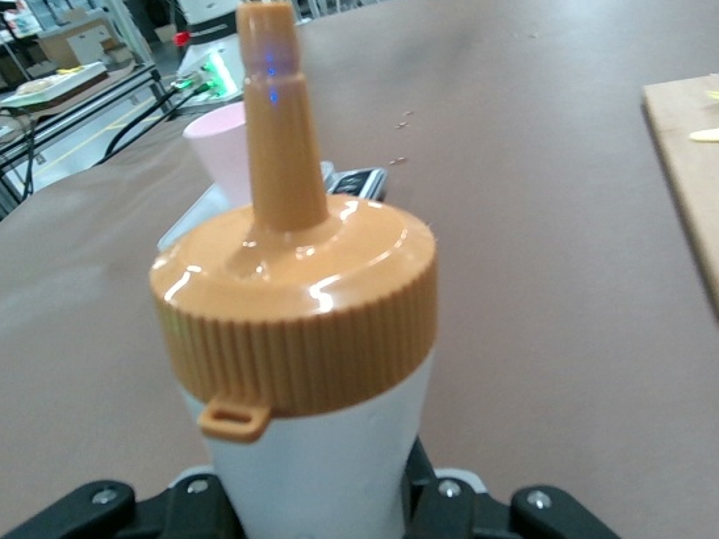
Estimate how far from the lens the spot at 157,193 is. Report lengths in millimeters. 700 millimeters.
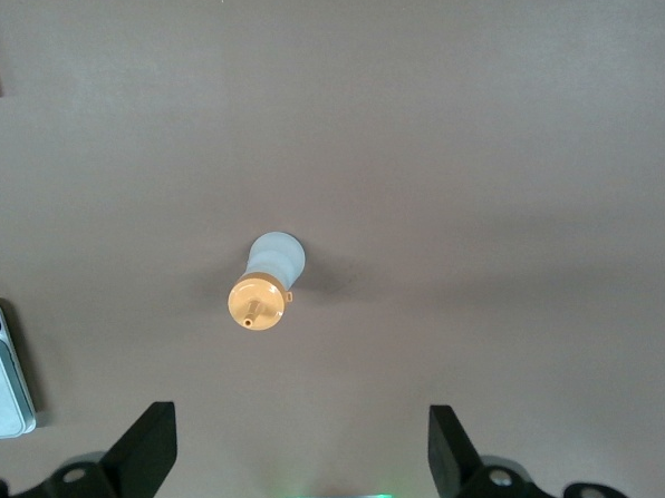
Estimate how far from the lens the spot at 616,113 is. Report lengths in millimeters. 505 millimeters.
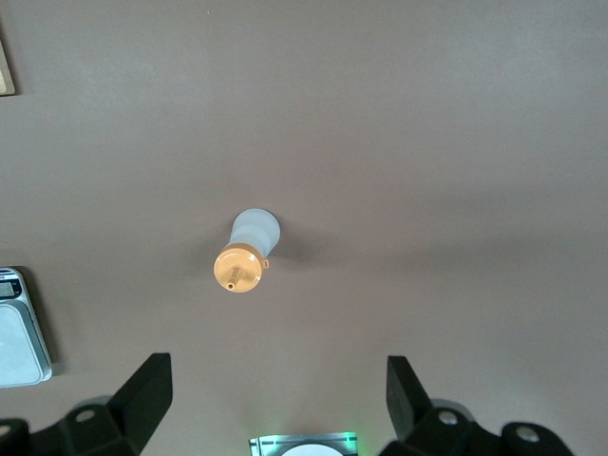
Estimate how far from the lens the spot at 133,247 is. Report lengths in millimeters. 566 millimeters.
